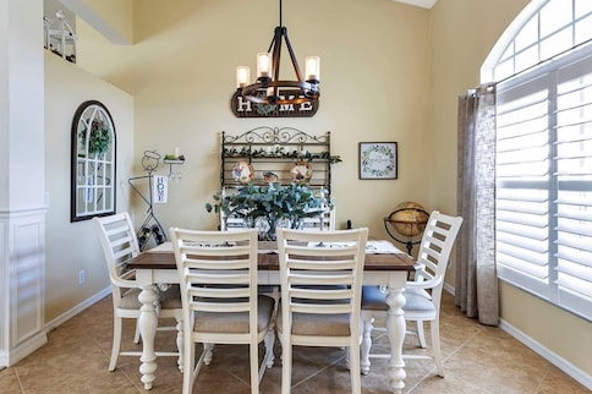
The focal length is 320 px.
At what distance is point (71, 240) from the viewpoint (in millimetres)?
3128

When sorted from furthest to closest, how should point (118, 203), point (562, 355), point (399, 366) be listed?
point (118, 203)
point (562, 355)
point (399, 366)

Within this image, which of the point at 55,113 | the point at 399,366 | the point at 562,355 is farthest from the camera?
the point at 55,113

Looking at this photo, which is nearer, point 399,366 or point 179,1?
point 399,366

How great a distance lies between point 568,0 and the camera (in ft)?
8.23

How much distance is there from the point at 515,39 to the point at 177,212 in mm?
4186

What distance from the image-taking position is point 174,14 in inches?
175

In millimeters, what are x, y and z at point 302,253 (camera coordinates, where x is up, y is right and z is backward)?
(-288, 30, -1619)

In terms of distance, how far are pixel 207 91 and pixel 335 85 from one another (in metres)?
1.76

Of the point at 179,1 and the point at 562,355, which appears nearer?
the point at 562,355

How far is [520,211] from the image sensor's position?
110 inches

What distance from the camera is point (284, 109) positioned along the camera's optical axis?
436cm

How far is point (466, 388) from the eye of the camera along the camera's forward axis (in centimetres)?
209

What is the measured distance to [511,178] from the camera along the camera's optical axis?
9.73ft

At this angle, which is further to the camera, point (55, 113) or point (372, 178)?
point (372, 178)

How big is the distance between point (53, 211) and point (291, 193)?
2347 millimetres

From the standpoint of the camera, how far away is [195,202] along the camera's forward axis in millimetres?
4385

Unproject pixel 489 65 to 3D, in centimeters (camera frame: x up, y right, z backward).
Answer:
(129, 189, -332)

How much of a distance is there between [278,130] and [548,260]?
10.4ft

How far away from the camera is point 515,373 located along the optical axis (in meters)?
2.28

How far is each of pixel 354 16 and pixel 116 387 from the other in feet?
15.8

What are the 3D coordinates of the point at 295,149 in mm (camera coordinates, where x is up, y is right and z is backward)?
(638, -20, -4420)

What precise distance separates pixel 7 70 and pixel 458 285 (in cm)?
437
